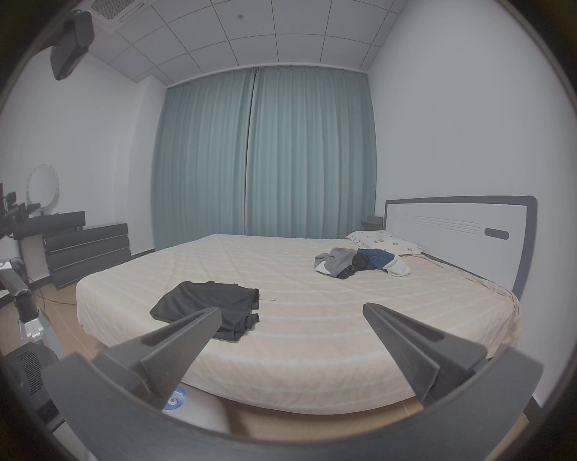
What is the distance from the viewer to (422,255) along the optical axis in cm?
91.9

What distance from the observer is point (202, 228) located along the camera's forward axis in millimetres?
1990

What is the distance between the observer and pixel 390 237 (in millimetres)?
1163

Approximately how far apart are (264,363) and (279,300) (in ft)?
0.809

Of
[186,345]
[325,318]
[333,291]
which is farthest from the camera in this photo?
[333,291]

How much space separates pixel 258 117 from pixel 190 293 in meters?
2.121

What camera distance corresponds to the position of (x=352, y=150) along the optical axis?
1.781m

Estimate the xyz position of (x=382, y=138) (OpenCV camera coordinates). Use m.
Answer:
(1.165, -1.149, 1.576)

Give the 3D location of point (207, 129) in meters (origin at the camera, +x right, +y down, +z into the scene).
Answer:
(-1.126, -1.410, 1.788)

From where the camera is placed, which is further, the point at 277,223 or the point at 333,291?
the point at 277,223

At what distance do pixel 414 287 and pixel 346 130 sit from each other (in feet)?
6.458

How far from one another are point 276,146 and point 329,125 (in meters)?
0.747

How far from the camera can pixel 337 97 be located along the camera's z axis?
65.74 inches

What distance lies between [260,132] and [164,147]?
156.9 centimetres

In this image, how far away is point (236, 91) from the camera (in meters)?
1.685

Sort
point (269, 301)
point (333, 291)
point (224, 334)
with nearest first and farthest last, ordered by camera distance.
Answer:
1. point (224, 334)
2. point (269, 301)
3. point (333, 291)

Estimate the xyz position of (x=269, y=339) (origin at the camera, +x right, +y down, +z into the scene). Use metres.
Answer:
(-0.047, 0.267, 0.333)

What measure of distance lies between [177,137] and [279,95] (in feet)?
5.272

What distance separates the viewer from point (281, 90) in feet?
5.500

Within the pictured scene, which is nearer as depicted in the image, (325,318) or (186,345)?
(186,345)

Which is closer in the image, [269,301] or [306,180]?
[269,301]

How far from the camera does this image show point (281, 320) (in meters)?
0.413

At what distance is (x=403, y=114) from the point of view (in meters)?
1.101
